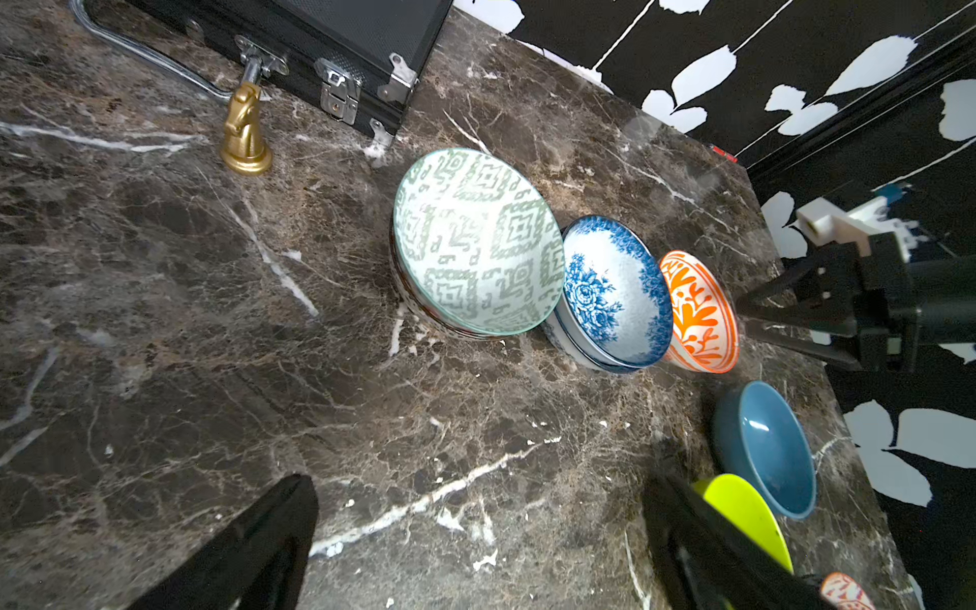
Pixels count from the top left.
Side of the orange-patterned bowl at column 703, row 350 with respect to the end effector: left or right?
right
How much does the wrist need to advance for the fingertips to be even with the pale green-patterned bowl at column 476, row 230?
around 18.9 centimeters
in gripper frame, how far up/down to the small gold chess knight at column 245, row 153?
up: 6.5 centimeters
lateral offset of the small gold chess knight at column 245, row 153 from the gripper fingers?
left: 14.7 centimeters
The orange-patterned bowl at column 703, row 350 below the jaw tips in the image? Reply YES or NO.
NO
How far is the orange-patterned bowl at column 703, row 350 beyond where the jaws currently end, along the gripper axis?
around 20.7 centimeters
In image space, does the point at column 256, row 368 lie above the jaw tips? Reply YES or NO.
YES
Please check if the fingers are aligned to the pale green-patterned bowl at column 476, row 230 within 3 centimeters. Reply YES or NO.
YES
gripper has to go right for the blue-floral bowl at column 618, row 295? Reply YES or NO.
YES
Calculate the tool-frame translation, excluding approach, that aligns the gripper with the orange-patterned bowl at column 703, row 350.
right: 21.4 centimeters; down: 10.3 centimeters
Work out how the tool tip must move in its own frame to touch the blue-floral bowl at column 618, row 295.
right: 12.6 centimeters; down: 5.1 centimeters; forward: 21.3 centimeters
